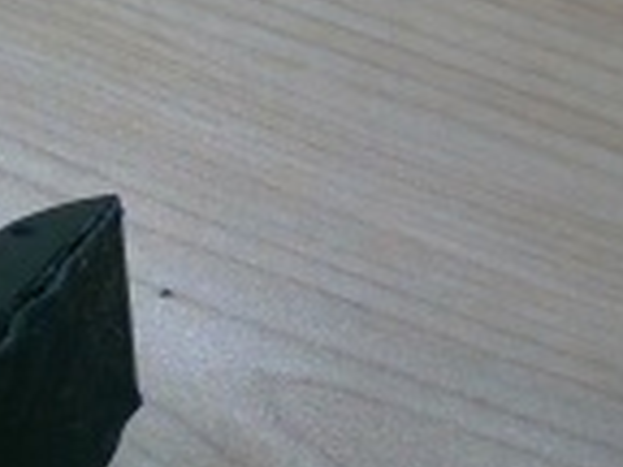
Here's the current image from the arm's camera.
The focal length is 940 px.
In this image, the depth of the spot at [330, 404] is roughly 126 mm.
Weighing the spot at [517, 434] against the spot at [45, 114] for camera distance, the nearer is the spot at [517, 434].
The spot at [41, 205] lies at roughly 143 mm from the camera.
